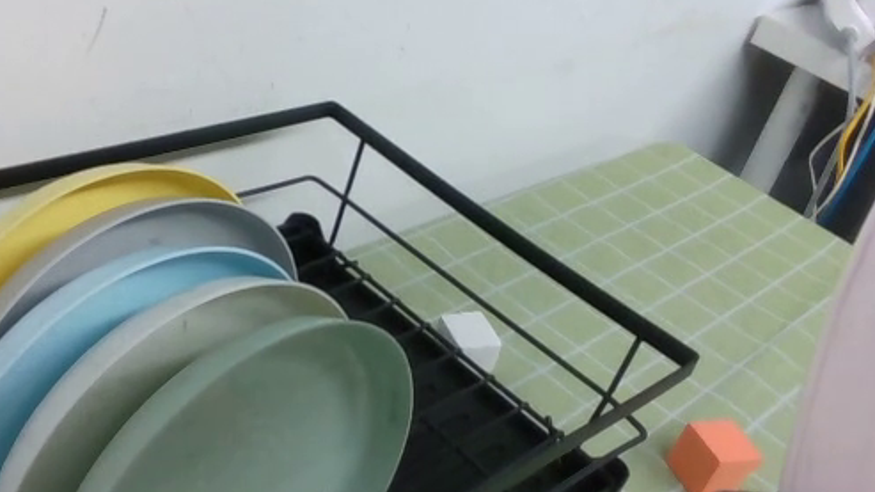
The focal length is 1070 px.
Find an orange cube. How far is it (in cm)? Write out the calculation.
Pixel: (714, 453)
Endpoints: (678, 482), (745, 432)
Apparent span = sqrt((745 - 678)**2 + (482 - 432)**2) = 84 px
Actual span ~ 5.5 cm
Depth = focal length * actual span / apparent span = 1070 * 5.5 / 84 = 70.1 cm
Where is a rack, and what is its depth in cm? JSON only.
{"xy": [510, 476], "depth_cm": 47.9}
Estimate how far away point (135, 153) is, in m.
0.625
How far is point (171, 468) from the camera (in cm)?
41.3
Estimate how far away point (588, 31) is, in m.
0.949
